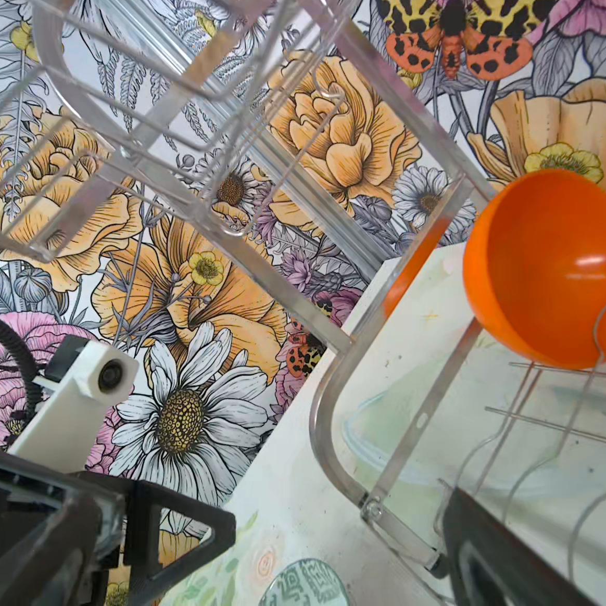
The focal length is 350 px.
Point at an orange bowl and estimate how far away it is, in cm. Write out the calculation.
Pixel: (554, 255)
Endpoints: (508, 346), (592, 183)
Size in the image = sqrt((592 - 508)^2 + (346 - 183)^2) = 183 px
True size ≈ 11.4 cm
Depth = focal length * true size / size in the image = 350 * 11.4 / 183 = 21.8 cm
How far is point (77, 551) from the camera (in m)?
0.08
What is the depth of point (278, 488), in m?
0.48
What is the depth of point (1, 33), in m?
0.53
